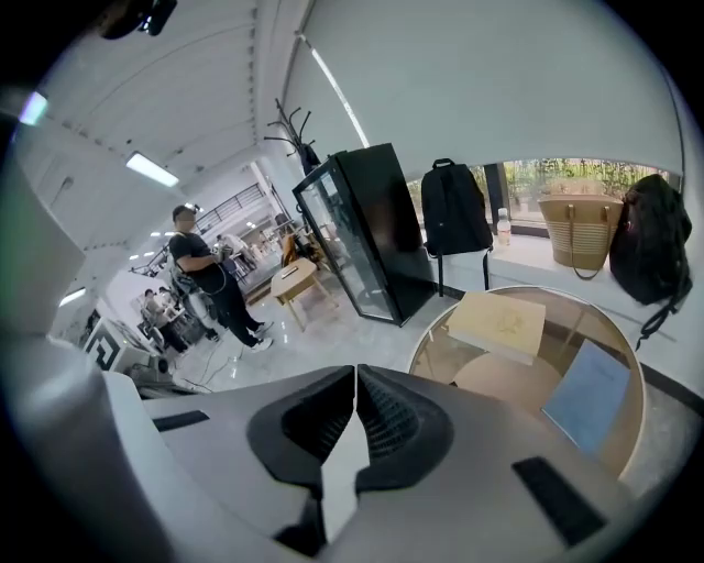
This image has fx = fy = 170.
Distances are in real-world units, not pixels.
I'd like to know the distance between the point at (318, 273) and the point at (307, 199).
208cm.

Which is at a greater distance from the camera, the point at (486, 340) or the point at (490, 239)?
The point at (490, 239).

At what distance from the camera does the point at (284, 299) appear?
148cm.

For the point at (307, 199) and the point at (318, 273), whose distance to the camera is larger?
The point at (318, 273).

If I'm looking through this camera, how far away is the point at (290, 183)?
290cm.

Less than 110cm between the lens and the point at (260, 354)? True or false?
False.

